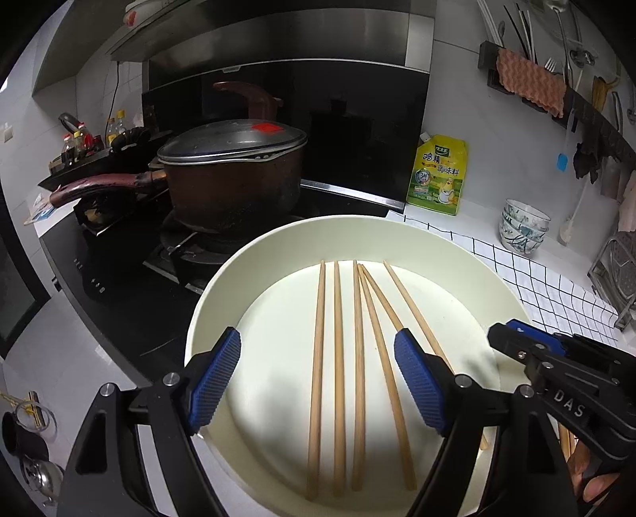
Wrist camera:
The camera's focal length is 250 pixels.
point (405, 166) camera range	44 centimeters.
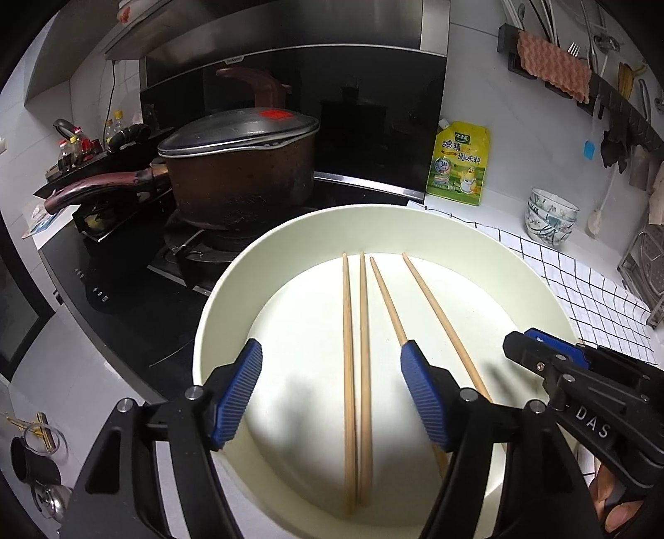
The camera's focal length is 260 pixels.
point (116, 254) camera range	32 centimeters.
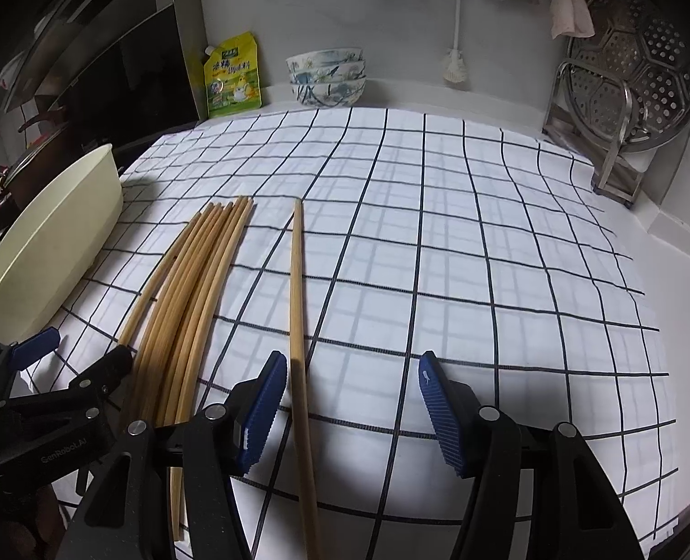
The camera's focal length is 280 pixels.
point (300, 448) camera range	10 centimeters.
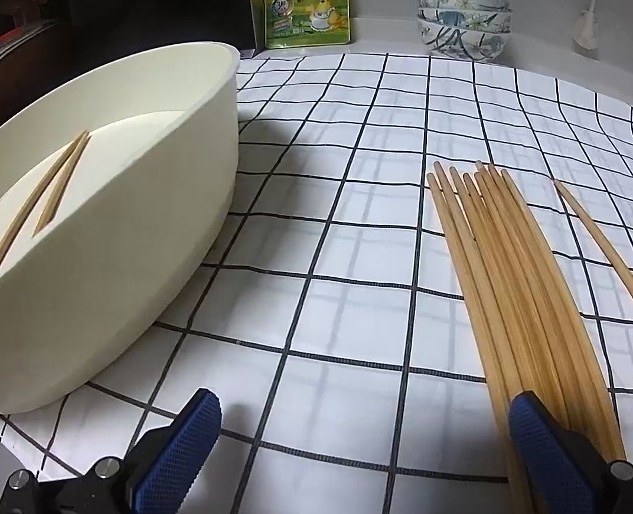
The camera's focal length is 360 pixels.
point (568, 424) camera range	10 centimeters.
